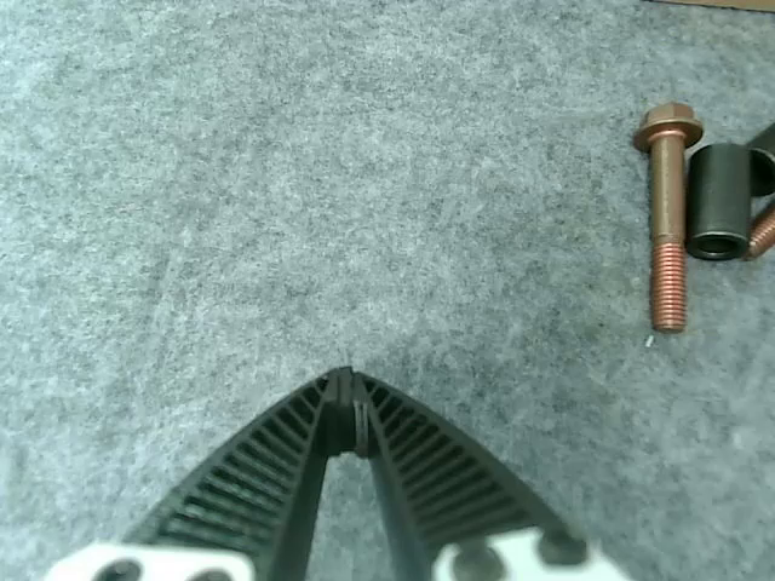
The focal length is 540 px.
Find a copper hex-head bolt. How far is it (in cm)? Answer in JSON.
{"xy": [671, 130], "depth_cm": 18.0}
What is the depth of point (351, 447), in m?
0.118
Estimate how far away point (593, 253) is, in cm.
17.8
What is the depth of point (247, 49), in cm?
19.8
